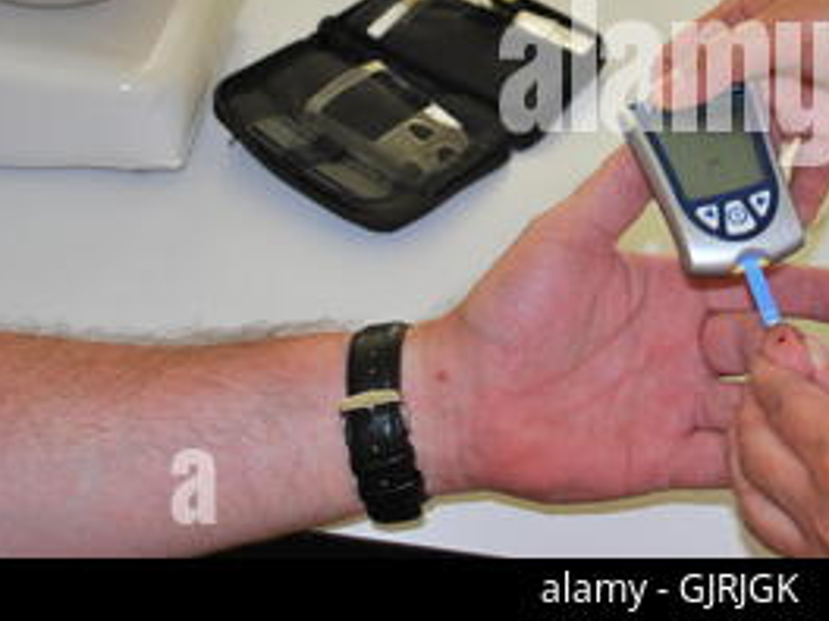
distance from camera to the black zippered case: 0.831 m
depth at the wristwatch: 0.725 m
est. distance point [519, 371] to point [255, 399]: 0.097 m
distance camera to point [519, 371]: 0.747 m
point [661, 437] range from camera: 0.737 m
